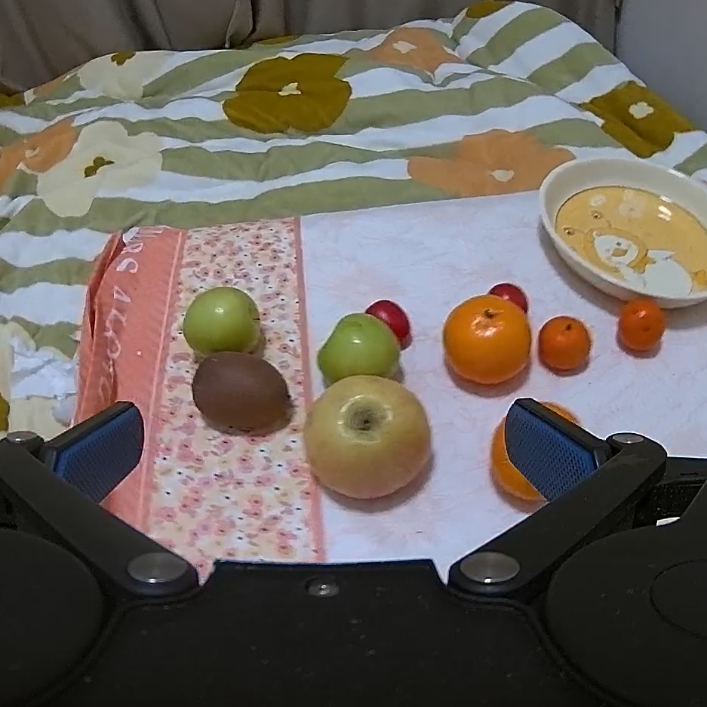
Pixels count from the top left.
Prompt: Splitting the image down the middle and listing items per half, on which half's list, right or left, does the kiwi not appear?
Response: right

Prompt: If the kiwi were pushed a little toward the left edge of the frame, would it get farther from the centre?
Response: yes

